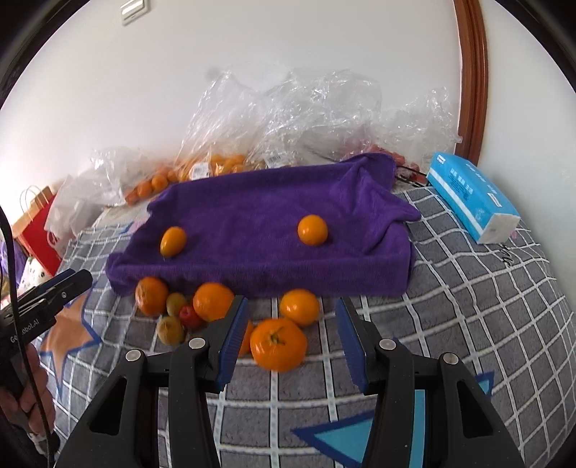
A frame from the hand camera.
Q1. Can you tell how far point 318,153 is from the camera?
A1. roughly 0.358 m

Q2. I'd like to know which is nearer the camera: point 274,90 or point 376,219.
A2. point 376,219

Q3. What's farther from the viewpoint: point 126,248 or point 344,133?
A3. point 344,133

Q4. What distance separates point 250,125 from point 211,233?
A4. roughly 0.241 m

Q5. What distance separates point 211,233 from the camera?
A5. roughly 0.285 m

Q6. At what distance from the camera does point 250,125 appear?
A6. roughly 0.382 m

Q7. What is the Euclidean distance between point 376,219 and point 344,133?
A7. roughly 0.172 m

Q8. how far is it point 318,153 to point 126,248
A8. roughly 0.333 m

